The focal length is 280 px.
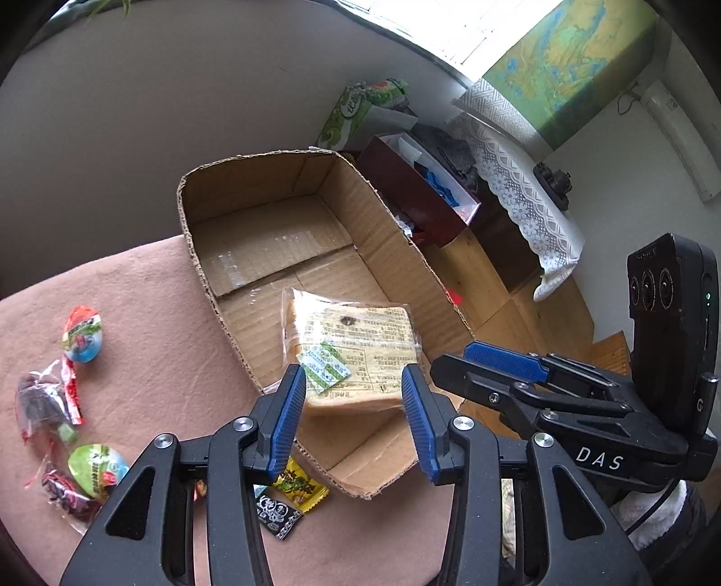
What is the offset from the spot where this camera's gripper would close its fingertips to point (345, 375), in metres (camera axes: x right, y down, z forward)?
(-0.006, 0.018, 0.058)

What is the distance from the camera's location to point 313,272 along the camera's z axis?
25.3 cm

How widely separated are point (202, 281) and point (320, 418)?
0.132 meters

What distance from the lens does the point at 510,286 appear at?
1.080 meters

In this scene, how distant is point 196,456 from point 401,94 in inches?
30.23

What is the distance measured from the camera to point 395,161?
0.581 m

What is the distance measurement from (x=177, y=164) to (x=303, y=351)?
64.3 centimetres

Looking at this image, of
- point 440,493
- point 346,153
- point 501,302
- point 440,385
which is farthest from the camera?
point 501,302

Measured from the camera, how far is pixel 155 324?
17.0 cm

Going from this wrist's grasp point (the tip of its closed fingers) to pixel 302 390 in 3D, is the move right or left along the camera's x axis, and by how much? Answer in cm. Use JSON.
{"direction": "left", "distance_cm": 2.2}

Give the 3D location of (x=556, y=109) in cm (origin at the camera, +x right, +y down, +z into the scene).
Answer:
(108.6, -102.7, 92.8)

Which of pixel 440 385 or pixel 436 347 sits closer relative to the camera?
pixel 440 385

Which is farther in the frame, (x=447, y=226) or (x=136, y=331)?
(x=447, y=226)

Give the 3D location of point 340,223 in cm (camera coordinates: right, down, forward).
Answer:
(-1.6, -8.2, 29.1)

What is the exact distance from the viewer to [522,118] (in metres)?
0.935

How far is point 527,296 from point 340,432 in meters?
1.135

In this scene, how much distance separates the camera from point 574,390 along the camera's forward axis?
124 mm

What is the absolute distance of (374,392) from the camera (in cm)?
19.2

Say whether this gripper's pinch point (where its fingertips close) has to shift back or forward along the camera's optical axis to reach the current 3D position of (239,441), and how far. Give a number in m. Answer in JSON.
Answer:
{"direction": "back", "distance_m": 0.063}

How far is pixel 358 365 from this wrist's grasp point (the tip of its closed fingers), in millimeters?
65

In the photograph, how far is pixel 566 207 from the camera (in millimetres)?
906

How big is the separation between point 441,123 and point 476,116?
0.154 m

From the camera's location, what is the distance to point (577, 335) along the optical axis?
1.279 metres

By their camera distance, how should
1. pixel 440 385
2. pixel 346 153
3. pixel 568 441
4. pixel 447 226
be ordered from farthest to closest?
pixel 346 153
pixel 447 226
pixel 440 385
pixel 568 441

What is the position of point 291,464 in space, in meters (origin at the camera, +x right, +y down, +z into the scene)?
(-0.046, 0.118, 0.171)

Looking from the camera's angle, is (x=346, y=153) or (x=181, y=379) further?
(x=346, y=153)

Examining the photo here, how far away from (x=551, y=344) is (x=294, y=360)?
4.110ft
